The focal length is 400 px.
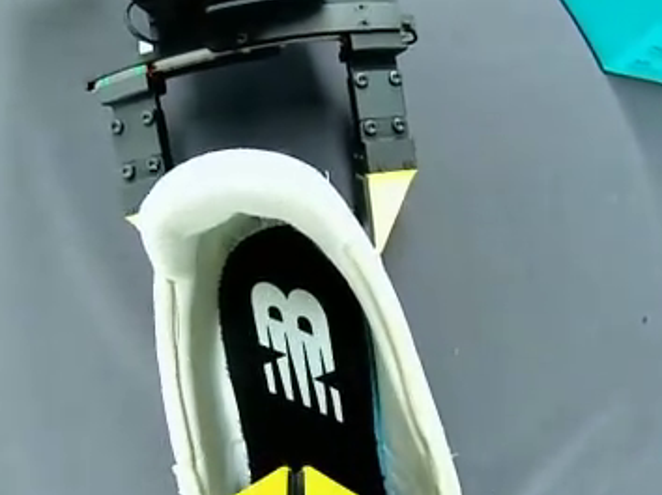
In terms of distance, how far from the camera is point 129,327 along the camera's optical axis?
0.18 m

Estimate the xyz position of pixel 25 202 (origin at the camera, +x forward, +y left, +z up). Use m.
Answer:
(0.194, 0.191, 0.039)

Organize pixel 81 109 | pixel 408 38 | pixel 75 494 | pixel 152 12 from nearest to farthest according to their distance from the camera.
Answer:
1. pixel 152 12
2. pixel 408 38
3. pixel 75 494
4. pixel 81 109

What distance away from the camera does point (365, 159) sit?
0.16 meters

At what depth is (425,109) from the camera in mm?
205

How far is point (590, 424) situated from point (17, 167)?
15.58 inches

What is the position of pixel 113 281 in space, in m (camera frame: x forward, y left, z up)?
(0.187, 0.116, -0.014)

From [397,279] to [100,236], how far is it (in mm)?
161

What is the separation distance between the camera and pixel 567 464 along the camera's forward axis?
0.572 ft

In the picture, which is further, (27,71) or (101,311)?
(27,71)

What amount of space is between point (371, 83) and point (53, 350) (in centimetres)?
21.6

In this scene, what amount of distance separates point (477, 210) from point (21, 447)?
0.31 metres

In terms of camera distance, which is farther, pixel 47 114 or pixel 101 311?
pixel 47 114

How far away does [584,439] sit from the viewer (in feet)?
0.58

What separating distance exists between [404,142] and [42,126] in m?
0.23

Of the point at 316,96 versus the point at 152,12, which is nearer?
the point at 152,12

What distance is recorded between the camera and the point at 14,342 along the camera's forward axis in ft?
0.59

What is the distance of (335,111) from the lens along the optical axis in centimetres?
20.3

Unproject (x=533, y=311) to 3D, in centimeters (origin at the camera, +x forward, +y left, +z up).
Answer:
(18.8, -10.9, -2.9)

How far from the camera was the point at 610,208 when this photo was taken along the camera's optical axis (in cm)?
19.9

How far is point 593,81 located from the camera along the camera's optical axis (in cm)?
21.4

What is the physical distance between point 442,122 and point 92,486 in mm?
290

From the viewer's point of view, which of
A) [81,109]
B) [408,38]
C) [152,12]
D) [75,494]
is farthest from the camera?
[81,109]
